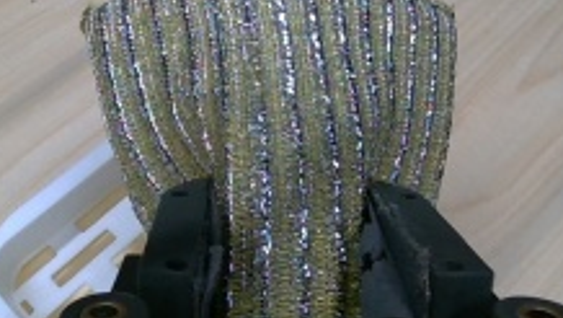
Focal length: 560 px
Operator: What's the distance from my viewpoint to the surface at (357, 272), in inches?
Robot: approximately 3.7 in
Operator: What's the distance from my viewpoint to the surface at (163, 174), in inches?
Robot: approximately 4.6 in
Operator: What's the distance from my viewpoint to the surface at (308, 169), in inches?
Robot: approximately 3.9 in
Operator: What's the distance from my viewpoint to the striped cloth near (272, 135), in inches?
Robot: approximately 4.0 in
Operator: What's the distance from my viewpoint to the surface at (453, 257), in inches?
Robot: approximately 3.1 in
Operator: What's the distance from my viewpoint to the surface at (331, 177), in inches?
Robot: approximately 3.9 in
